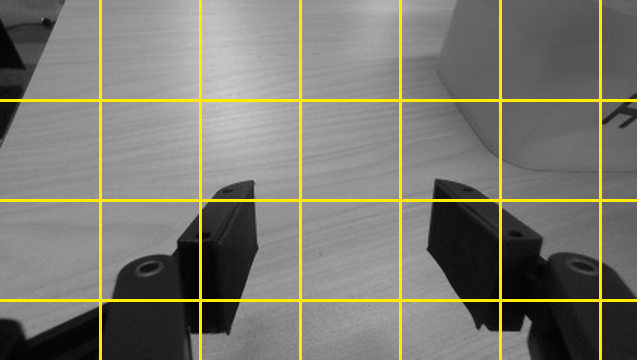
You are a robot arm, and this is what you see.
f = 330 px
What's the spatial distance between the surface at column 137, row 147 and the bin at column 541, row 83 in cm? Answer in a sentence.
The distance from the surface at column 137, row 147 to the bin at column 541, row 83 is 22.2 centimetres.

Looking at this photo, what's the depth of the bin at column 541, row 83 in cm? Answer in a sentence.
In camera coordinates, the bin at column 541, row 83 has a depth of 17.0 centimetres.

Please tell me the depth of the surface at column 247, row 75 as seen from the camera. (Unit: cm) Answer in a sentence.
Looking through the camera, the surface at column 247, row 75 is about 24.5 centimetres away.

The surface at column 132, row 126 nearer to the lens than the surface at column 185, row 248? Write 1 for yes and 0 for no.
0

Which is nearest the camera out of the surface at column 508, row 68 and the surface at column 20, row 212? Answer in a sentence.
Of the surface at column 508, row 68 and the surface at column 20, row 212, the one in front from the camera's view is the surface at column 20, row 212.

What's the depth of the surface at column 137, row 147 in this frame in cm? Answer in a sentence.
The surface at column 137, row 147 lies at roughly 18.3 centimetres from the camera.

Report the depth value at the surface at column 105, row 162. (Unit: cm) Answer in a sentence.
In camera coordinates, the surface at column 105, row 162 has a depth of 17.3 centimetres.

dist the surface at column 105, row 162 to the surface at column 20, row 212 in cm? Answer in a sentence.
Taking depth into account, the surface at column 105, row 162 and the surface at column 20, row 212 are 4.2 centimetres apart.

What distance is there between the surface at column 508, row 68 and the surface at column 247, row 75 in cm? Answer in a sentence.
The surface at column 247, row 75 lies at a distance from the surface at column 508, row 68 of about 17.4 centimetres.

